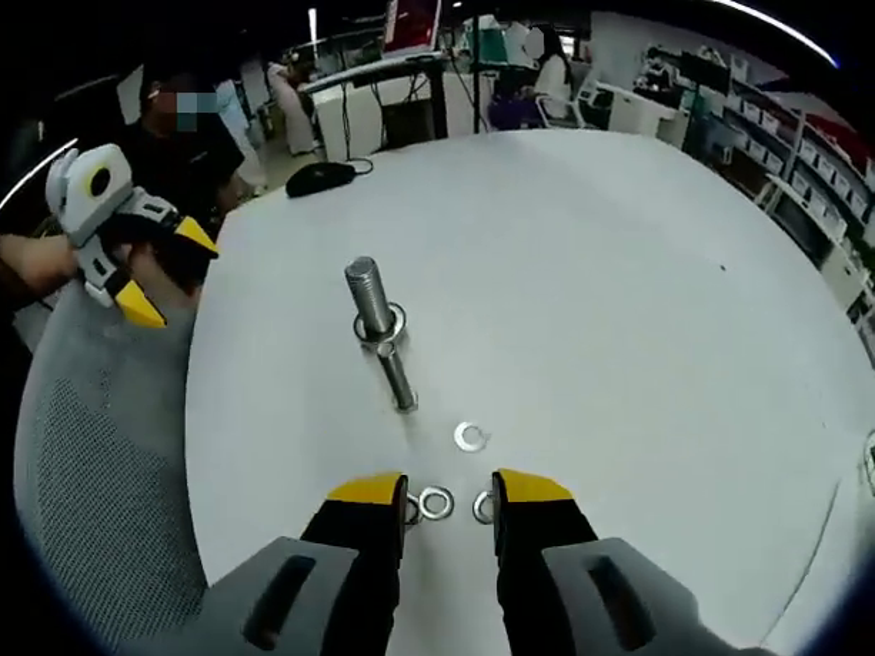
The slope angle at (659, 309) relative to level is 0 degrees.
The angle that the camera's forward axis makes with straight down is 38 degrees.
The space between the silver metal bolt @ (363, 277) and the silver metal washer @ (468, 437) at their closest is 7 centimeters.
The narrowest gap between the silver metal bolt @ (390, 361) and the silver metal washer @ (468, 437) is 3 centimeters.
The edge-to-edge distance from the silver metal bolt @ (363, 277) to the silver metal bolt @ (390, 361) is 4 centimeters.
